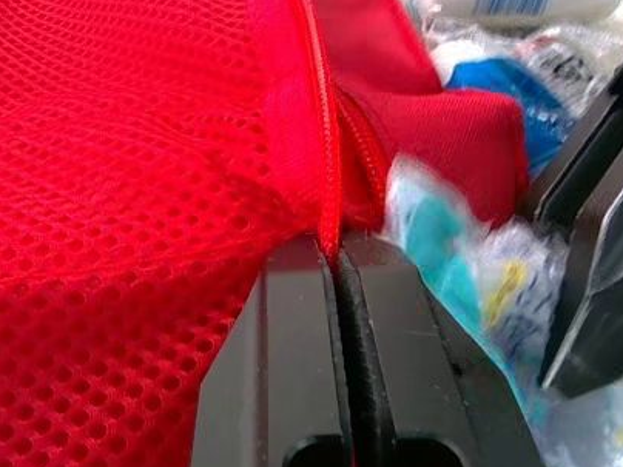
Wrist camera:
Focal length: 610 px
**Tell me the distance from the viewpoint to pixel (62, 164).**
Approximately 11.8 cm.

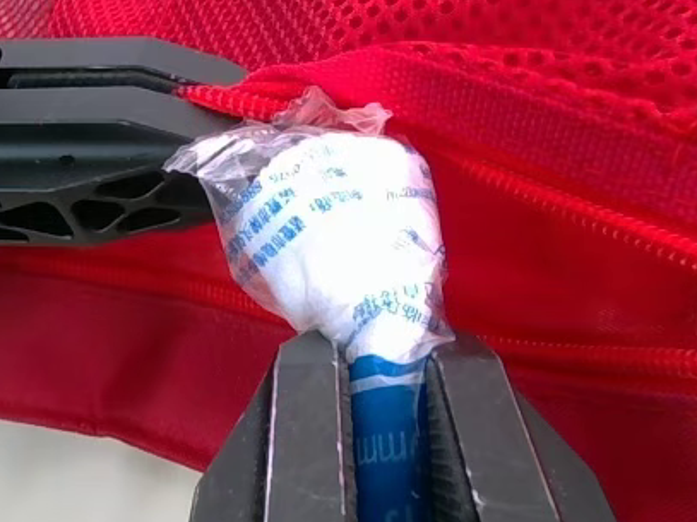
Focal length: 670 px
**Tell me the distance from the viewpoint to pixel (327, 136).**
Approximately 9.5 cm.

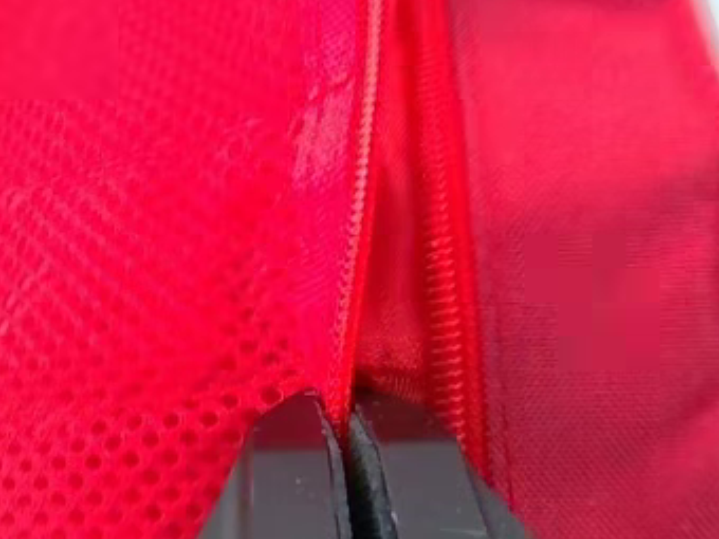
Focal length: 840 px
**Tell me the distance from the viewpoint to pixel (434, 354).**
Approximately 10.2 cm.

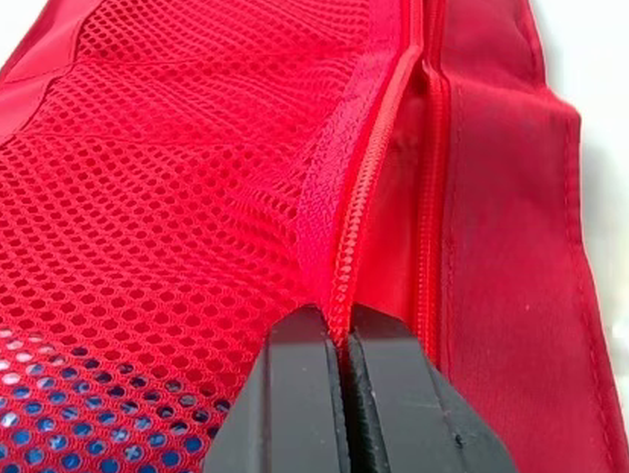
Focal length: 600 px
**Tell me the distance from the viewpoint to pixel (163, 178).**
Approximately 14.5 cm.

